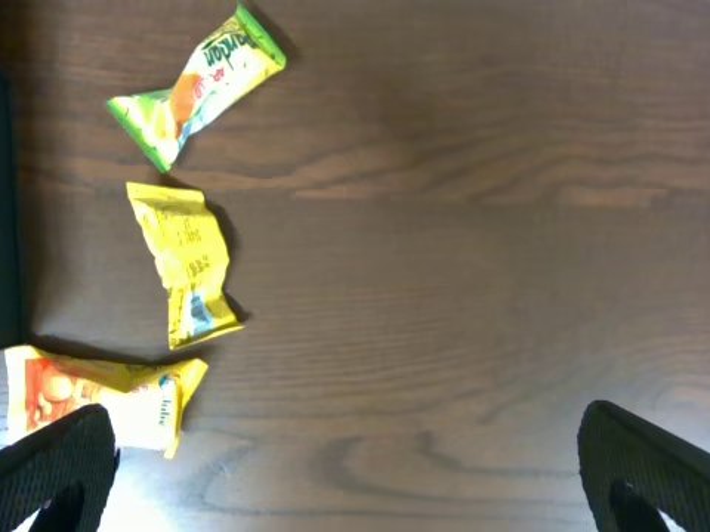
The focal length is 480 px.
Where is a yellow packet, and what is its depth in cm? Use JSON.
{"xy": [58, 383], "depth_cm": 28.4}
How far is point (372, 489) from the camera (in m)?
0.359
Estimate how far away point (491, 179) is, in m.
0.398
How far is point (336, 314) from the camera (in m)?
0.363
